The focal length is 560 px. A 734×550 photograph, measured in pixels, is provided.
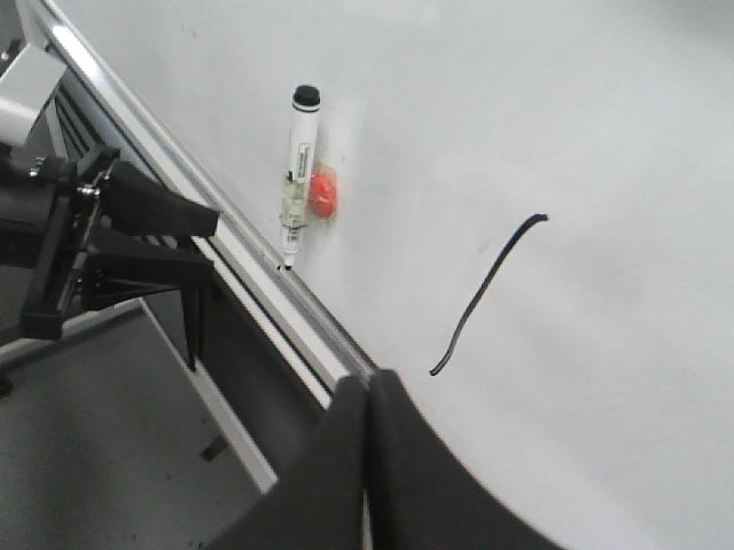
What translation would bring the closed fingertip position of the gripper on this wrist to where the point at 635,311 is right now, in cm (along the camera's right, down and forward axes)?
(9.9, -1.4, 9.6)

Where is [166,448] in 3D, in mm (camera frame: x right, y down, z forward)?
(-438, 397, 1211)

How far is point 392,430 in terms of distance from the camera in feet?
0.29

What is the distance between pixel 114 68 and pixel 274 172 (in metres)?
0.31

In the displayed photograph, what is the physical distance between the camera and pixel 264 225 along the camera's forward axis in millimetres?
445

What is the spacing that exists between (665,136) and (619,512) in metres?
0.17

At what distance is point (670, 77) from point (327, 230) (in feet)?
0.76

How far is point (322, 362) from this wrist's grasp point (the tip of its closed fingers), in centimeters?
33.6

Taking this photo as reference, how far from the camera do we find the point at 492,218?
9.91 inches

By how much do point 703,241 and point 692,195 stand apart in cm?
1.6

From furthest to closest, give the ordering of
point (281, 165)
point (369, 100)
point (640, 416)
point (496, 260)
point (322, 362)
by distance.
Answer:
1. point (322, 362)
2. point (281, 165)
3. point (369, 100)
4. point (496, 260)
5. point (640, 416)

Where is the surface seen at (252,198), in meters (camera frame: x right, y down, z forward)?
(-0.093, -0.051, 0.442)

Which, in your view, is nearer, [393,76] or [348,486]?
[348,486]

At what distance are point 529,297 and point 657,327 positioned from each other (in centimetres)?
5.7

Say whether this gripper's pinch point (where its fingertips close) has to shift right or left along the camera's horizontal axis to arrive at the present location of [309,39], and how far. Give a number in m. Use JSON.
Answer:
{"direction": "left", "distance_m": 0.035}

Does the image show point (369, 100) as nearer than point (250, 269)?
Yes

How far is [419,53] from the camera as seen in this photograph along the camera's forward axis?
251 millimetres

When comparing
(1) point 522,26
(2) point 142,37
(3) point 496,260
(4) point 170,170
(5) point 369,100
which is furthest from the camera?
(4) point 170,170

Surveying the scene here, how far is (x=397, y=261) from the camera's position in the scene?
1.054 ft

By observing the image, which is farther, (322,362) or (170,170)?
(170,170)

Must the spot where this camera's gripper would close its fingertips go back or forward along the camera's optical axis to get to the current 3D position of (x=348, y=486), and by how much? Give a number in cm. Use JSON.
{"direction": "back", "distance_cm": 4.4}

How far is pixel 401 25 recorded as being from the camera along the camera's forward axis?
9.97 inches

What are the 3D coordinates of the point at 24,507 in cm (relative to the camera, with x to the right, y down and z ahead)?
(-66.1, 46.5, 107.7)

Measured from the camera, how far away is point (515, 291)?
0.845ft

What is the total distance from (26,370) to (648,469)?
1379 millimetres

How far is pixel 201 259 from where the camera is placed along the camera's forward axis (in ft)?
1.11

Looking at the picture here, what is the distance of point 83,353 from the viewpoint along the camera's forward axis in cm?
132.8
